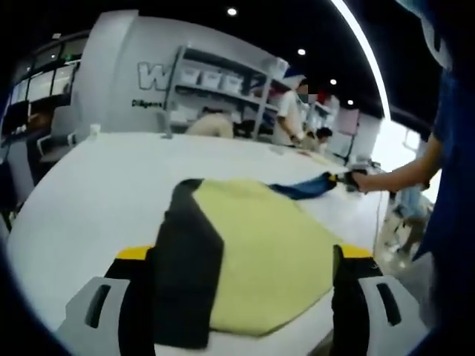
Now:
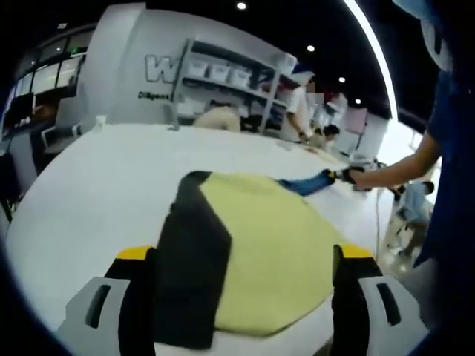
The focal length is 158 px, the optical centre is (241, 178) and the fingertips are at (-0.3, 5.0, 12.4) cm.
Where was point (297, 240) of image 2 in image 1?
[290, 243]
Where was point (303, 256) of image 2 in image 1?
[297, 259]
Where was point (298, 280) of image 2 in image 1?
[292, 282]
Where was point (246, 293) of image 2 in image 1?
[240, 295]
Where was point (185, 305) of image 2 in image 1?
[181, 307]
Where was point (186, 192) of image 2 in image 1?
[180, 200]
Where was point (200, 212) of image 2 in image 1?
[193, 219]
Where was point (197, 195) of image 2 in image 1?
[190, 202]
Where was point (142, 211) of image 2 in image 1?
[137, 219]
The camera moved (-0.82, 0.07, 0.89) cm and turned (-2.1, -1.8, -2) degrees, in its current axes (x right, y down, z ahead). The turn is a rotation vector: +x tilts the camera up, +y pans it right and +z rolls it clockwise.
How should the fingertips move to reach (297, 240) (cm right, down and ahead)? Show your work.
In image 1: (290, 243)
Lens distortion: small
Corrected for the turn = (290, 243) rotated by (2.1, 1.8, 2) degrees = (293, 239)
Shift in x = 293 - 297 = -4 px, too small to triangulate
Depth ≈ 29.3 cm
Right of the camera ≈ 11.6 cm
Down from the camera ≈ 12.7 cm
Offset = (right, down, depth) - fingertips = (11.6, 12.7, 29.3) - (-0.3, 5.0, 12.4) = (11.9, 7.7, 16.9) cm
Between the fingers? no
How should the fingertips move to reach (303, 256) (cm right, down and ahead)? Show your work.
In image 1: (297, 259)
Lens distortion: too large to triangulate
Depth ≈ 25.4 cm
Right of the camera ≈ 11.8 cm
Down from the camera ≈ 14.7 cm
Offset = (right, down, depth) - fingertips = (11.8, 14.7, 25.4) - (-0.3, 5.0, 12.4) = (12.1, 9.7, 13.0) cm
Between the fingers? no
